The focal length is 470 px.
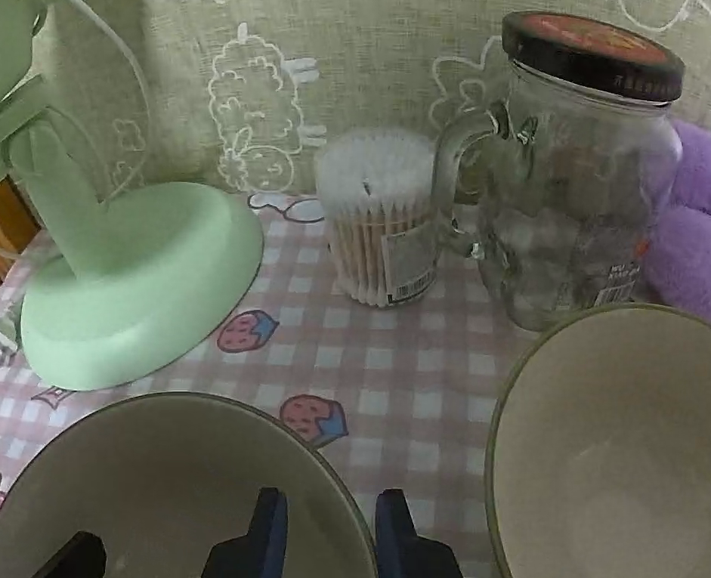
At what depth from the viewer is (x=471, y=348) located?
21.5cm

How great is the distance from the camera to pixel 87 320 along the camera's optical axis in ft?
0.753

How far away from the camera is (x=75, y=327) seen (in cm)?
22.8

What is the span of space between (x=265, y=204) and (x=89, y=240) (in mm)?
119

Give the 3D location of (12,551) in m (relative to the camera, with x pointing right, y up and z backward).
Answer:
(-0.108, -0.076, -0.098)

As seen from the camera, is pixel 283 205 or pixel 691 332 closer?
pixel 691 332

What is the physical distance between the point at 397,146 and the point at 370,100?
0.262 feet

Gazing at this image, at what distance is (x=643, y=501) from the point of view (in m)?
0.134

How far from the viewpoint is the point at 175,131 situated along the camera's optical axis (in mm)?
303

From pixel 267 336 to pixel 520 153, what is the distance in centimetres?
14.7

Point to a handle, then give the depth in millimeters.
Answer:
[449, 166], 186 millimeters

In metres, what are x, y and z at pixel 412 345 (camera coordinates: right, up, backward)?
(0.027, -0.026, -0.219)

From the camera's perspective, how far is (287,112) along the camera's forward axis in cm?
28.2

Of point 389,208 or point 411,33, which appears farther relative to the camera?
point 411,33

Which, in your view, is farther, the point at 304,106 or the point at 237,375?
the point at 304,106

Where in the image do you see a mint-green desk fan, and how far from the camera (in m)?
(137, 292), 0.238 m

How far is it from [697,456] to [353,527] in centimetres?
12.8

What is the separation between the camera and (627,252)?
0.176 meters

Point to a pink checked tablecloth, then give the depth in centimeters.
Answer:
[409, 398], 19.9 centimeters

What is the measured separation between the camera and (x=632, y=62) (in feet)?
0.403
